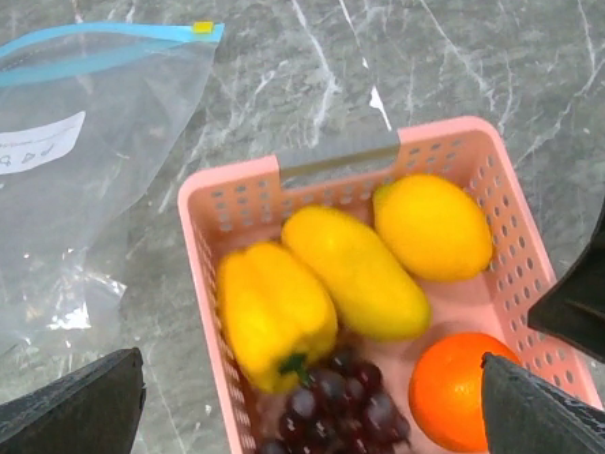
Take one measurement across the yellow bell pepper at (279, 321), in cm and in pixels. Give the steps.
Physical size ≈ 8.7 cm
Endpoints: (243, 250), (303, 369)
Apparent size = √((303 − 243)² + (369 − 250)²) = 133 px
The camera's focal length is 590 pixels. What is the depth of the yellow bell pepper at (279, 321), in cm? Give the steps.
Depth = focal length × physical size ÷ apparent size = 590 × 8.7 ÷ 133 = 38.6 cm
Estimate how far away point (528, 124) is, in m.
0.49
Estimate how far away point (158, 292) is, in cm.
42.8
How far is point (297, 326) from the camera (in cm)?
34.9
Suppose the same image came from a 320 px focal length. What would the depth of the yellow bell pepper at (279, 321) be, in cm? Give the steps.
Depth = focal length × physical size ÷ apparent size = 320 × 8.7 ÷ 133 = 20.9 cm
